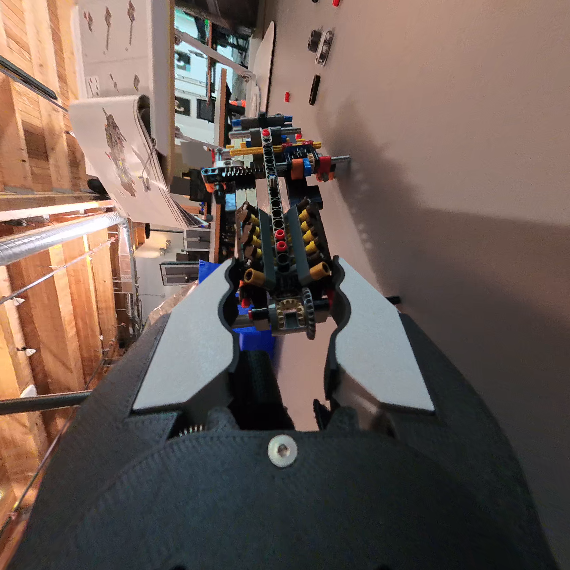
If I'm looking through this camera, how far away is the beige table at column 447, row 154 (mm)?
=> Somewhere near 108 mm.
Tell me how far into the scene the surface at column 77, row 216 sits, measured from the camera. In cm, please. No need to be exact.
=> Somewhere near 441 cm.
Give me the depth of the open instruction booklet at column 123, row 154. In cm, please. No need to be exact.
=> 43 cm or so.
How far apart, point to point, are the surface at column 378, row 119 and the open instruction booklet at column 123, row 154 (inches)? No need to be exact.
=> I'd say 18 in.
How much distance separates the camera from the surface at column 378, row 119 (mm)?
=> Maybe 150 mm.
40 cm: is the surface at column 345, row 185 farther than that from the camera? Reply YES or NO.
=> NO.
